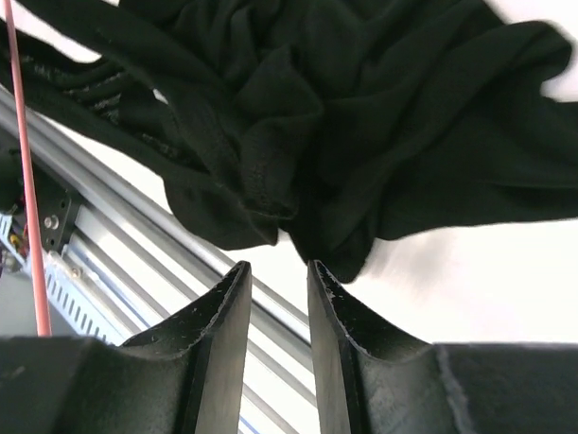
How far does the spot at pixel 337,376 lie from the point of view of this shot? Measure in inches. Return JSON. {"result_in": 2.9}
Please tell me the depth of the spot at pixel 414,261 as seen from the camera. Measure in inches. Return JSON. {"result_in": 7.6}
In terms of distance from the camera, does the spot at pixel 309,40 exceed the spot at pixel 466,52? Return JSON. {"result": true}
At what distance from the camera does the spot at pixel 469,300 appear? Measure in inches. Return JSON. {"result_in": 7.1}
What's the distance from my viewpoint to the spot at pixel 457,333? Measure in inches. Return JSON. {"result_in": 7.2}
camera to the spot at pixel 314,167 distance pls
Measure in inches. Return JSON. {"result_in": 6.7}
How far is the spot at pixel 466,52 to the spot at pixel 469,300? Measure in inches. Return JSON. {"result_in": 4.5}
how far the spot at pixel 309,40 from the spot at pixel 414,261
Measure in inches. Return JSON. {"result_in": 4.7}
